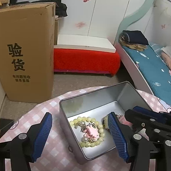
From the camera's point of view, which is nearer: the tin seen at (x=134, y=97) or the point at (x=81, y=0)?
tin seen at (x=134, y=97)
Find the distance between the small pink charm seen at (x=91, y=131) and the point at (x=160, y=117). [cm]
11.8
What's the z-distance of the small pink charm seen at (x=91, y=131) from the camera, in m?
0.190
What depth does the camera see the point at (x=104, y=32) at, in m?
1.354
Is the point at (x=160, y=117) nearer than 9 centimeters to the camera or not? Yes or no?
No
